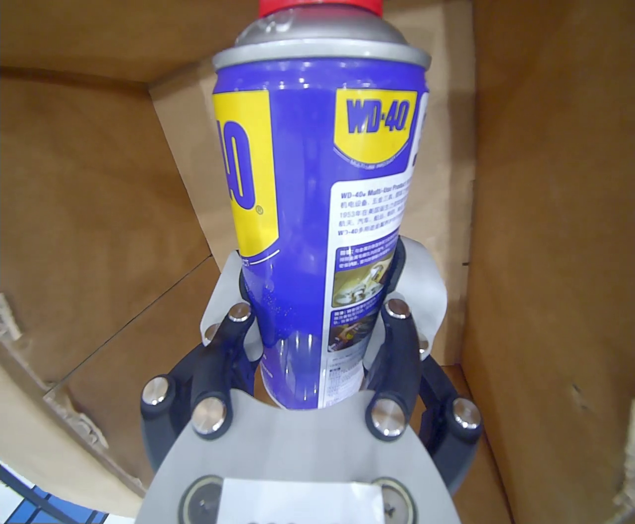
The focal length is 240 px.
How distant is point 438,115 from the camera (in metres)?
0.142

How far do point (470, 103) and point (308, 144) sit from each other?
147 millimetres

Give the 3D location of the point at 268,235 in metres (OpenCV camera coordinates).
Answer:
(-0.012, -0.006, 0.069)

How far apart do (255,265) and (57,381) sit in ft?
0.391

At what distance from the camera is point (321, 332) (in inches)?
3.37

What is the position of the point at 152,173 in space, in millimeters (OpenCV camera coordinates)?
(-112, -60, 168)

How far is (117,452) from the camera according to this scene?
125 millimetres

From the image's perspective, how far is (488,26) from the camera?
0.351 ft

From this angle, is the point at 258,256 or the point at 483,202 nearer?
the point at 258,256

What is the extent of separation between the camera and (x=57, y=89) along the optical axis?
0.362ft

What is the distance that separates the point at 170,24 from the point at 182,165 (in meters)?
0.101

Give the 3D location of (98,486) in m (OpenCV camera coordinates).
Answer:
(-0.121, 0.134, 0.122)

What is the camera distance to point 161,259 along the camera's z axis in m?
0.167

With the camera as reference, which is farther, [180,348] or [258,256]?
[180,348]

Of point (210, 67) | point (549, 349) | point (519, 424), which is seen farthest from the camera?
point (210, 67)

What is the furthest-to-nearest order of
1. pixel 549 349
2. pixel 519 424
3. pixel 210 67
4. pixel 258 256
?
pixel 210 67, pixel 519 424, pixel 549 349, pixel 258 256

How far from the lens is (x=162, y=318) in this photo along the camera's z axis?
162mm

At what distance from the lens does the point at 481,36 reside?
11.5 centimetres

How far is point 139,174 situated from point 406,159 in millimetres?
172

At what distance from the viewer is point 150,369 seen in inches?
5.95

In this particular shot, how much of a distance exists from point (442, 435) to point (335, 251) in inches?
2.35

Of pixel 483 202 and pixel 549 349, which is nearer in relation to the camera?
pixel 549 349
